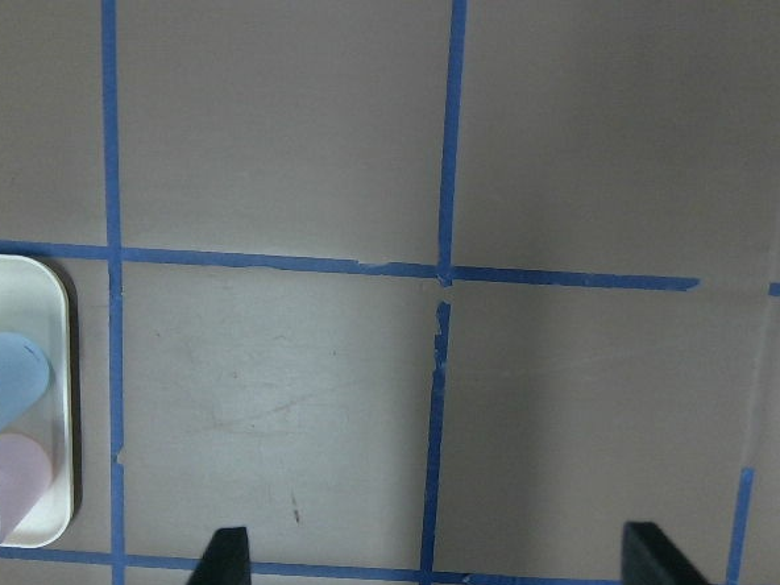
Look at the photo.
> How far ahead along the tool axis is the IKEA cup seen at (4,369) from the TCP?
23.5 cm.
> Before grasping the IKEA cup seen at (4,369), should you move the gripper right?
no
